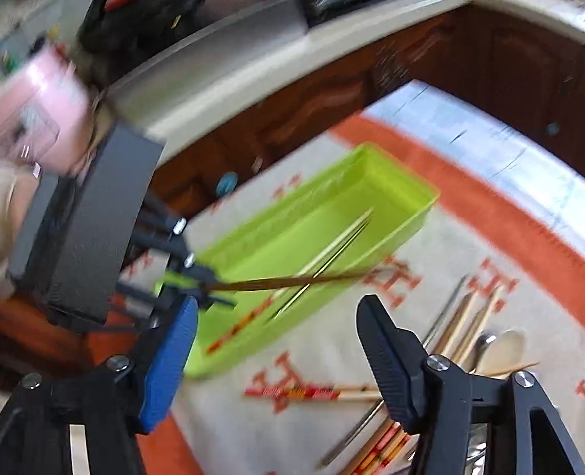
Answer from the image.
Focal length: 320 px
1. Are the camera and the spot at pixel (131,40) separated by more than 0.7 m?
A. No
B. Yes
A
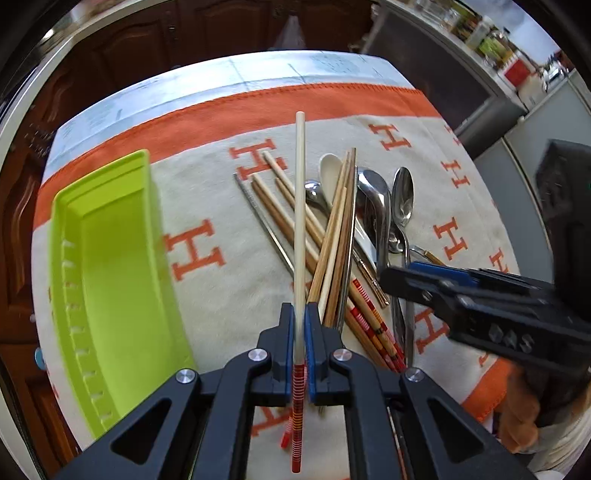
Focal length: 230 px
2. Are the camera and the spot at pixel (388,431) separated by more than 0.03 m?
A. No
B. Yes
B
